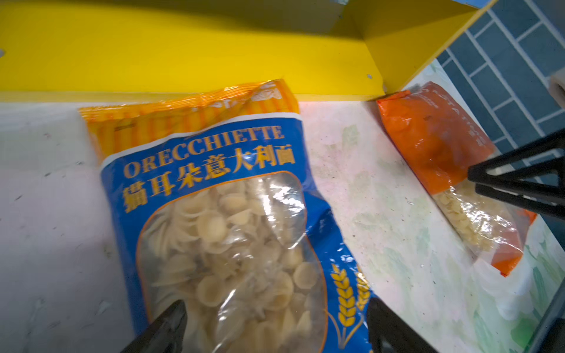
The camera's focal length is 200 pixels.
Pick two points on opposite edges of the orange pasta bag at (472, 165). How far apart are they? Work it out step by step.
True size ≈ 12.4 cm
Edge pixels: (431, 195), (496, 149)
Size in pixels = √((496 - 431)² + (195 - 149)²) = 80 px
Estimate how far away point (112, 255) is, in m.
0.154
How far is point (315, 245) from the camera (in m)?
0.154
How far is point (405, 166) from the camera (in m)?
0.302
